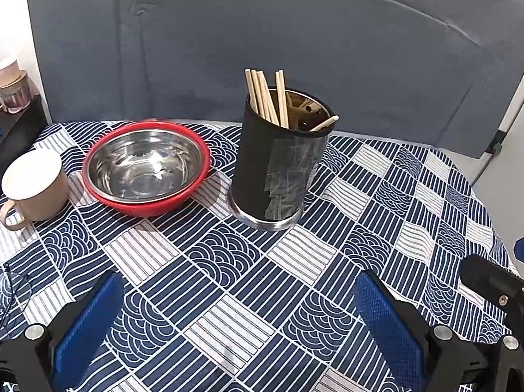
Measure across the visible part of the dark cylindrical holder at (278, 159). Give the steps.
Real size ~ 19.1 cm
Opposite edges: (267, 230), (294, 91)
Size in the image = sqrt((294 - 267)**2 + (230 - 91)**2) = 142 px
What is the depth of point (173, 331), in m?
0.277
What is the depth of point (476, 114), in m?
0.530
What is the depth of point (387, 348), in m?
0.078
